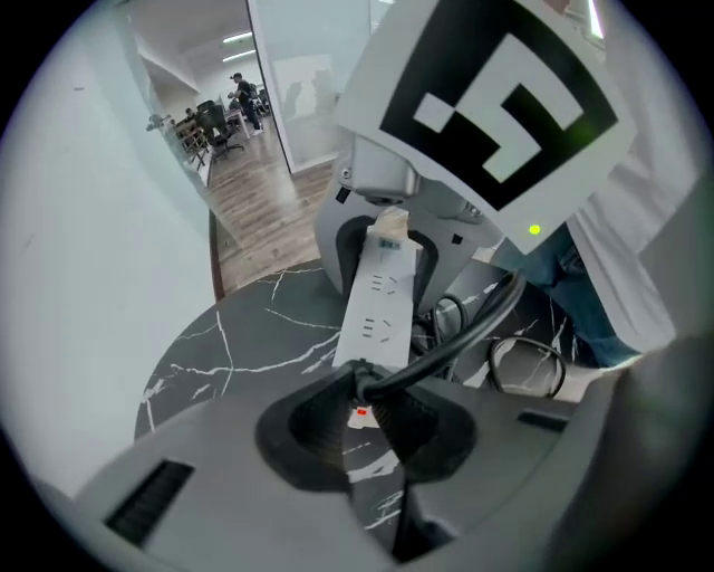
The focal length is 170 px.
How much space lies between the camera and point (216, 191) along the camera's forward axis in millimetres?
1635

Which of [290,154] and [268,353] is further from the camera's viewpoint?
[290,154]

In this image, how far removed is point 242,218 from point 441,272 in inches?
68.93

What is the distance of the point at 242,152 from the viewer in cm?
228.0

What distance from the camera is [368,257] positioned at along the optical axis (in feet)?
0.529

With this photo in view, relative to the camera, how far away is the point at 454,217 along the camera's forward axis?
0.072 metres

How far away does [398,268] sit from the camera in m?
0.156

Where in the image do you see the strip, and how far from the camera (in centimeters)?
(379, 302), 14.0 centimeters

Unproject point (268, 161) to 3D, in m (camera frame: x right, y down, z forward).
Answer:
(-1.281, -1.779, 1.911)

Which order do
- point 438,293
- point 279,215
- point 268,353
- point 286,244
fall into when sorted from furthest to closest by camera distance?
point 279,215, point 286,244, point 268,353, point 438,293

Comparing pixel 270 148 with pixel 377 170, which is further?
pixel 270 148

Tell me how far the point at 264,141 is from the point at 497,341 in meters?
4.159

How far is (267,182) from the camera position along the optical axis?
1602 mm

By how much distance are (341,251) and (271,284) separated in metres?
0.106

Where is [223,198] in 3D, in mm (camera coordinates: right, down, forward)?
(-1572, -1025, 1526)

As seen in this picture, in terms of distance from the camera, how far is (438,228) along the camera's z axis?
9.1cm

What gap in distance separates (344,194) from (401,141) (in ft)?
0.186

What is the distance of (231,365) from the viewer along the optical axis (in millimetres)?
138
